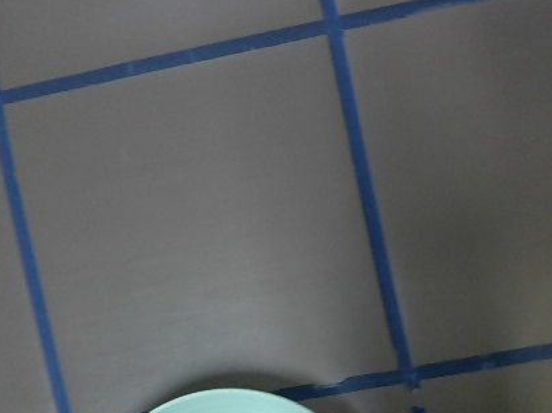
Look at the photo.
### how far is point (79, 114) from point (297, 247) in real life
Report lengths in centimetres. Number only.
17.6

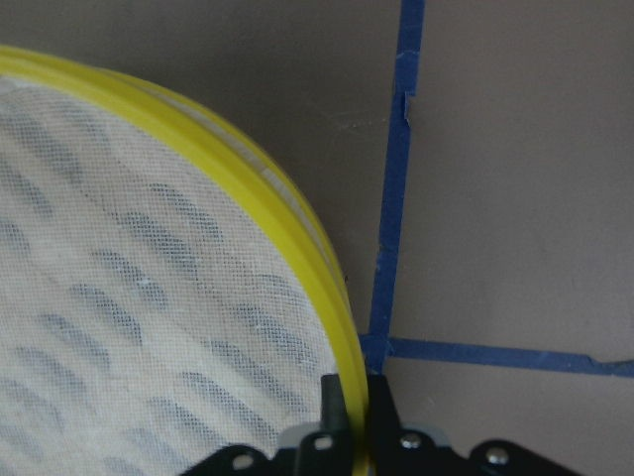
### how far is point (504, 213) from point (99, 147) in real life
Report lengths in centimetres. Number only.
16.8

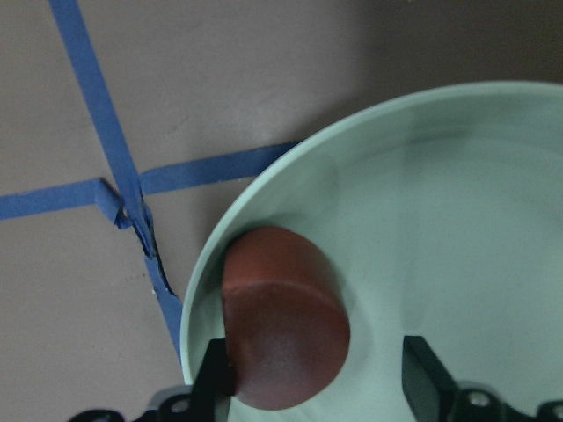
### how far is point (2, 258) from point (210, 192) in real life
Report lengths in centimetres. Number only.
10.0

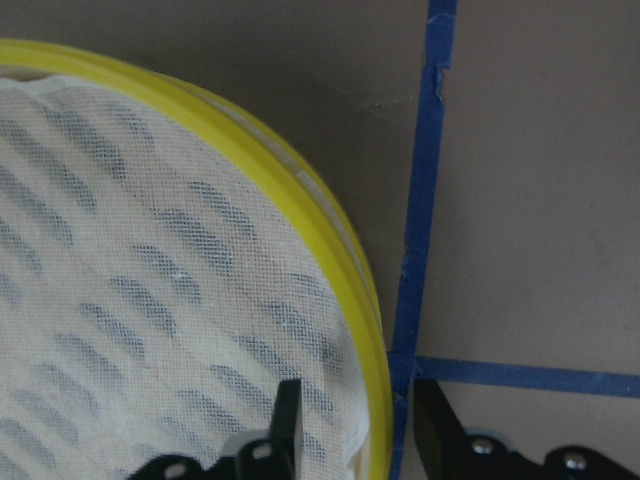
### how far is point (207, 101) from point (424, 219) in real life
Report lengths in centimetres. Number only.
9.3

